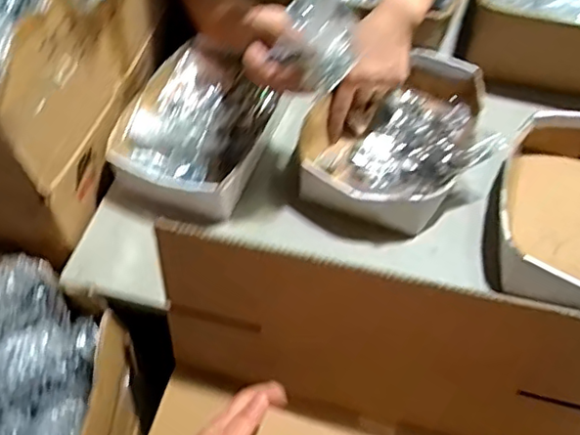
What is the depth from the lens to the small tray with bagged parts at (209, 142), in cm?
78.6
